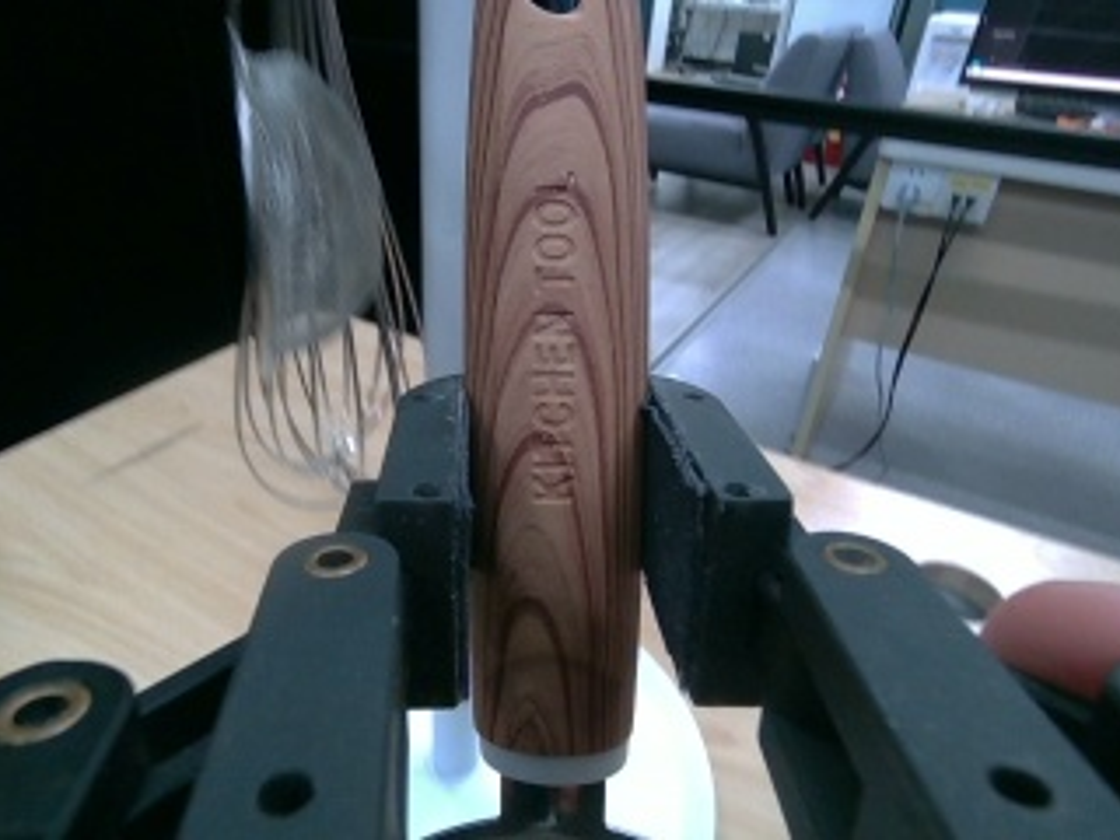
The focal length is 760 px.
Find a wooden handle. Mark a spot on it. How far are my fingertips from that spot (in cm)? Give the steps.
Where the fingertips would meet: at (569, 463), depth ≈ 11.2 cm
Wooden handle: at (558, 215), depth ≈ 9.3 cm
Ahead = object depth - fingertip depth = 9.3 - 11.2 = -1.9 cm
Right of the fingertips ≈ -0.3 cm
Down from the fingertips ≈ -3.2 cm
Straight-line distance = sqrt(ahead^2 + right^2 + down^2) = sqrt((-1.9)^2 + (-0.3)^2 + (-3.2)^2) = 3.7 cm
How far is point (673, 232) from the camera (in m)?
3.115
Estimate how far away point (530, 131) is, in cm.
9.3
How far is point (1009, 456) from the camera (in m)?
1.785
